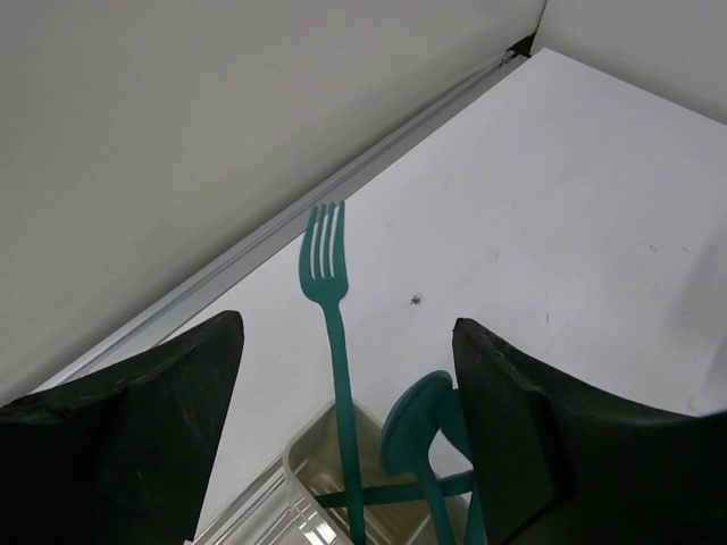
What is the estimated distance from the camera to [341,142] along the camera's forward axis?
0.538 m

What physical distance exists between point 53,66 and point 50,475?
0.296 metres

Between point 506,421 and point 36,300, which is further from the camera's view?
point 36,300

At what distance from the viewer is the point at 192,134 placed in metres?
0.373

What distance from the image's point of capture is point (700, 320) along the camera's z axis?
0.441 m

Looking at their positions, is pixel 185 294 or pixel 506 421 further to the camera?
pixel 185 294

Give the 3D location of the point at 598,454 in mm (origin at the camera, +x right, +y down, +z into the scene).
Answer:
(31, 23, 58)

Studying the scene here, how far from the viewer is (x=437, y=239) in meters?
0.490

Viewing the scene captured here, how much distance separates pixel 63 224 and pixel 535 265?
1.426 ft

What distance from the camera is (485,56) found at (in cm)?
67.1

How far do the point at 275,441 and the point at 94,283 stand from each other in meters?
0.211

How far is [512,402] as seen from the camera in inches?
3.55

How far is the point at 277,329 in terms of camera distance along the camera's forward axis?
0.423 m

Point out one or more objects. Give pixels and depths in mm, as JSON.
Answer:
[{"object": "cup", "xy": [298, 449], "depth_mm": 196}]

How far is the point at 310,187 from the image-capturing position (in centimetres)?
54.7

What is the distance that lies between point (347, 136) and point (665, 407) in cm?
43.1

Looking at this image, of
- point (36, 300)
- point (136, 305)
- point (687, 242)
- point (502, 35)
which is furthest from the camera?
point (502, 35)

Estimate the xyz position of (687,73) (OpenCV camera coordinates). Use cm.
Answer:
(45.7, -28.7, 62.2)
